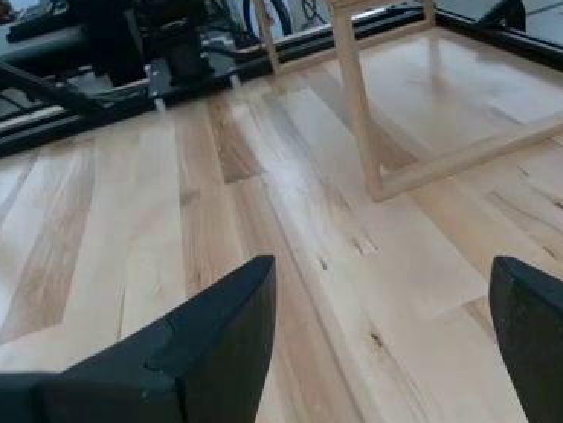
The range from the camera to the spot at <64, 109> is 727 millimeters.
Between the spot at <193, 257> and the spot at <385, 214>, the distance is 149 millimeters.
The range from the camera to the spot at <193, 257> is 384 millimeters.
